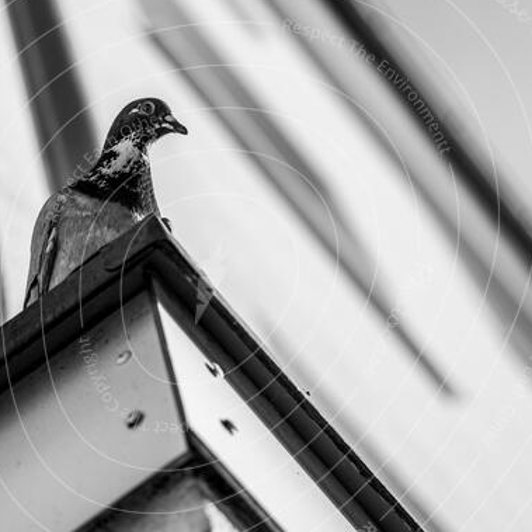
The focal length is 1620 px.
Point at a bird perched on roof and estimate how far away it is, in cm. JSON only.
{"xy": [100, 197], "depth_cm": 166.0}
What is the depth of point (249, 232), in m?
1.701
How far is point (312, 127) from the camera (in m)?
1.820
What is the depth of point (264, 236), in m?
1.714
